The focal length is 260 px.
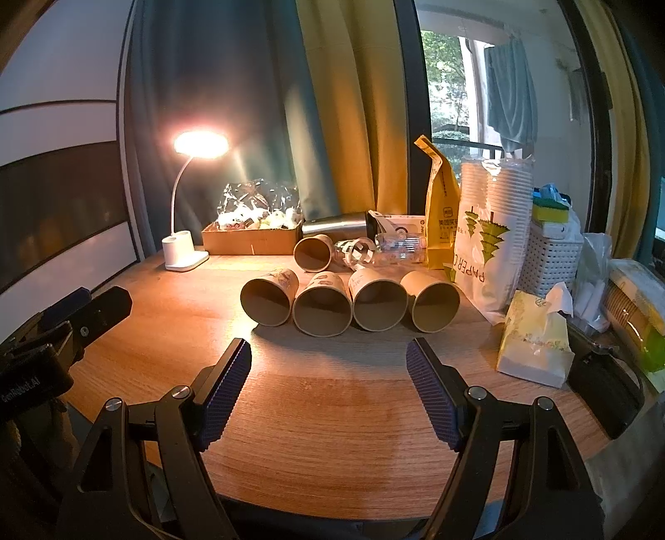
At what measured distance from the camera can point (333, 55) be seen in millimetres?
398

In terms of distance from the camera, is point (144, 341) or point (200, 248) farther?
point (200, 248)

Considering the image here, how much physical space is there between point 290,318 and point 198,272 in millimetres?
296

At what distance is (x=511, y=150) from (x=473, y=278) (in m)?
1.41

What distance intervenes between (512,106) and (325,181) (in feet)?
4.46

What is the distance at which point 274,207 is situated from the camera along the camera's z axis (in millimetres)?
625

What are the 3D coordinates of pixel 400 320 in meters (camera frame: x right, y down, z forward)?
(0.093, 0.060, 0.322)

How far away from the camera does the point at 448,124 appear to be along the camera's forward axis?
218.3 centimetres

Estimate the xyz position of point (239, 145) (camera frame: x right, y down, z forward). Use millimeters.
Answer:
(-230, -331, 576)

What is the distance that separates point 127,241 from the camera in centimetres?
56.5

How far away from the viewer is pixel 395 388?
9.33 inches

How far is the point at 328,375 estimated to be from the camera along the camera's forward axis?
262mm

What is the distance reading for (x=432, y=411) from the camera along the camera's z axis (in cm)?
8.0

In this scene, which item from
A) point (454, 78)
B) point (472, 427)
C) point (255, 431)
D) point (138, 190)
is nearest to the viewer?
point (472, 427)

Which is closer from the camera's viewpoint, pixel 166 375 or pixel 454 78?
pixel 166 375

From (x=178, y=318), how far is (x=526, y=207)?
541 millimetres

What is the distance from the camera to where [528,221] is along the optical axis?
0.860 feet

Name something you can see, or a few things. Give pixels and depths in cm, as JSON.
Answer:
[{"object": "yellow bag", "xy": [441, 207], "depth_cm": 44.2}, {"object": "lit desk lamp", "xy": [182, 254], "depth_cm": 55.1}, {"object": "cardboard box", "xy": [248, 241], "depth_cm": 58.8}, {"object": "tissue pack", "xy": [533, 344], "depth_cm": 19.4}, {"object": "steel tumbler", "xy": [336, 225], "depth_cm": 57.4}, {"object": "white basket", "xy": [548, 257], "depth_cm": 27.6}]
